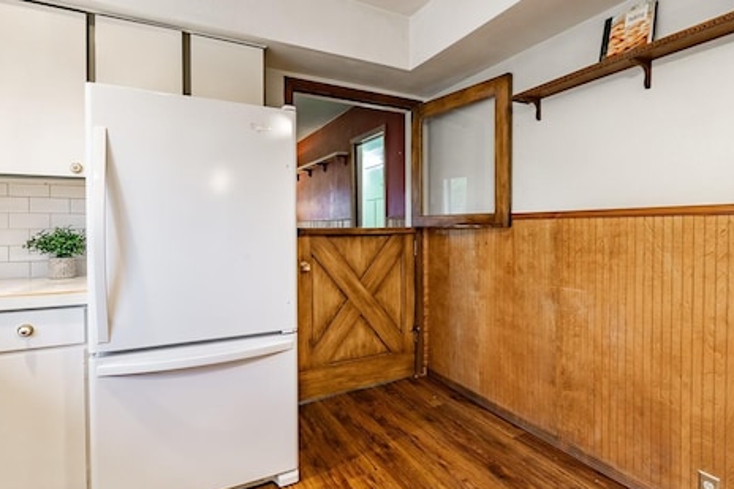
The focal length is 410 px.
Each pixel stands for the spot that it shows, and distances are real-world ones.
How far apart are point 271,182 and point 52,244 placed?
1.13 metres

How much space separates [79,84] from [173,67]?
40 cm

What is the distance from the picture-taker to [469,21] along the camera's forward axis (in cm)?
219

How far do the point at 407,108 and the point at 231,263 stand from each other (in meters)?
2.06

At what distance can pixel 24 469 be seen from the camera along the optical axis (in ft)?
5.93

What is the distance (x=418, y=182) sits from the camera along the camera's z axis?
320cm

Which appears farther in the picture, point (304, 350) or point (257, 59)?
point (304, 350)

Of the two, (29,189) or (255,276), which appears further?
(29,189)

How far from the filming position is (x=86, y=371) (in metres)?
1.87

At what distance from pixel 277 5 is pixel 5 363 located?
6.80ft

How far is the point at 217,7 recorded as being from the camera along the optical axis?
2204mm

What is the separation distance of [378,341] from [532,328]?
128 cm

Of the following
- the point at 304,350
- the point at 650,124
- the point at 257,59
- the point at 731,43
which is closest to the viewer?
the point at 731,43

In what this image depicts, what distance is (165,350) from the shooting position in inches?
70.5

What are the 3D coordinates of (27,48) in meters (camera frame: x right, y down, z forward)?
(-1.44, -0.85, 1.95)

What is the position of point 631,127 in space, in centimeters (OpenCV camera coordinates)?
(124, -54, 179)

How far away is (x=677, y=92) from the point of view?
62.9 inches

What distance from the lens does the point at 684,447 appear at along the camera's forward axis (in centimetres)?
157

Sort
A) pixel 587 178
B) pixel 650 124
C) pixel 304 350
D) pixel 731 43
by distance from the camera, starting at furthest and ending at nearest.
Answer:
1. pixel 304 350
2. pixel 587 178
3. pixel 650 124
4. pixel 731 43

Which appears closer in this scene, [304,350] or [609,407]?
[609,407]

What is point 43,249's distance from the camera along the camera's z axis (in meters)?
2.18

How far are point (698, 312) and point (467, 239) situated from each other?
59.1 inches

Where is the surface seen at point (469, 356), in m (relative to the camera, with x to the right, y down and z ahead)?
(0.73, 0.79, 2.87)
